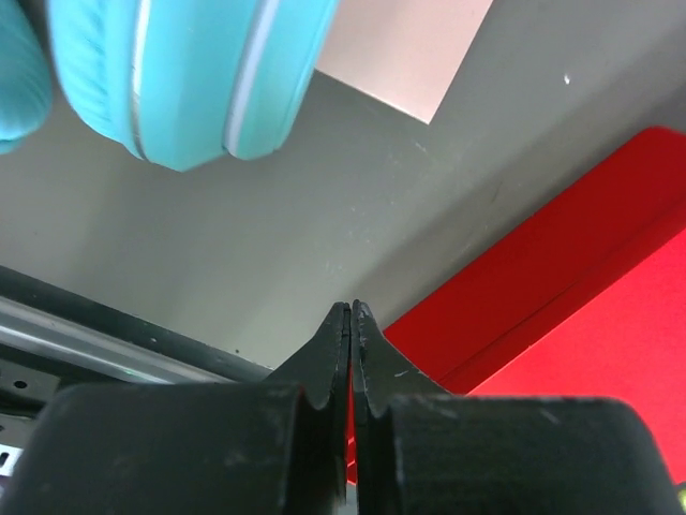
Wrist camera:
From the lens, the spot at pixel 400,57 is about 16 centimetres away.
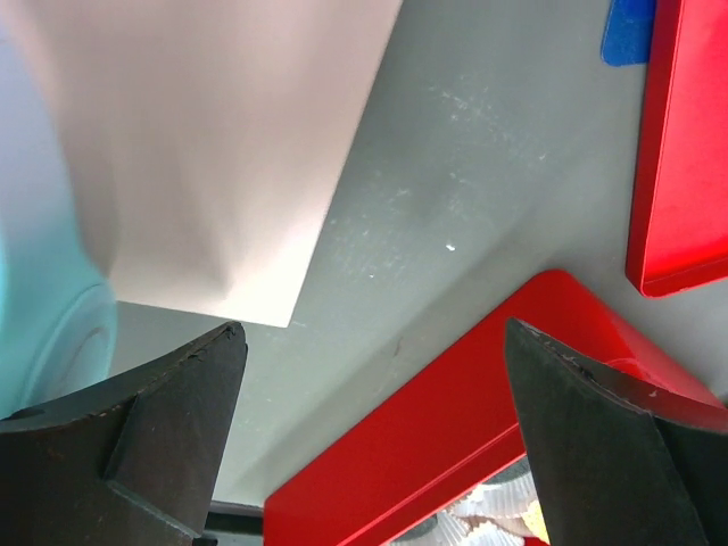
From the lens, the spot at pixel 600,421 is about 8 centimetres away.
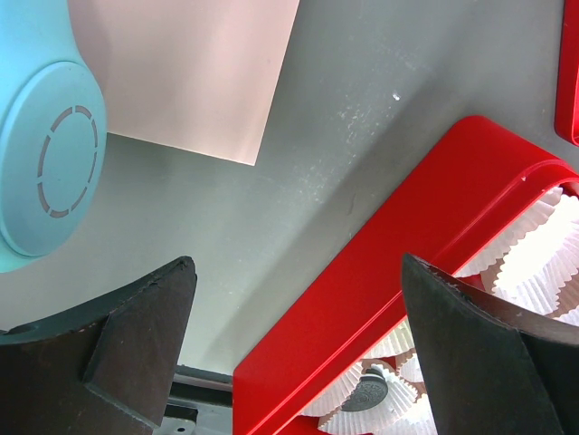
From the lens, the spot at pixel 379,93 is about 17 centimetres away.
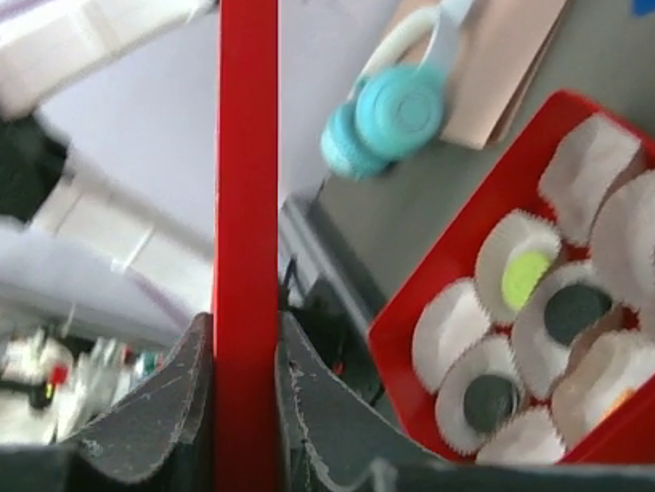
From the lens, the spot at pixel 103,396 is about 98 centimetres away.
